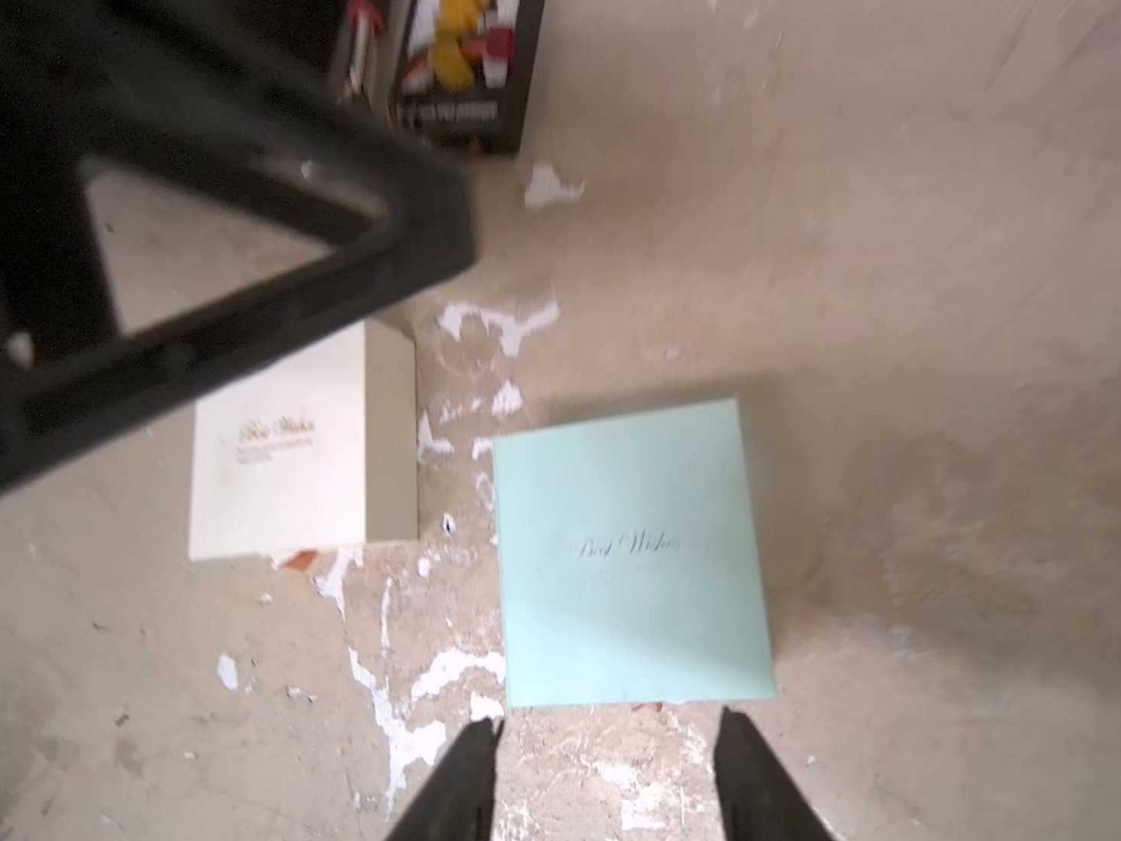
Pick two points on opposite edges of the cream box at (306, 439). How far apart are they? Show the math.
Real span ≈ 10.0 cm
Edge pixels: (192, 443), (417, 437)
Span in the image = √((417 − 192)² + (443 − 437)²) = 225 px
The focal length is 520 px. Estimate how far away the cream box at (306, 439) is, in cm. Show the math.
Depth = focal length × real span / span in the image = 520 × 10.0 / 225 = 23.1 cm
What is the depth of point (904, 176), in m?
0.207
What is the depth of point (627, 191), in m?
0.236
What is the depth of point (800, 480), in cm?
20.1
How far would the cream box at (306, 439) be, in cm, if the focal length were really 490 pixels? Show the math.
Depth = focal length × real span / span in the image = 490 × 10.0 / 225 = 21.8 cm
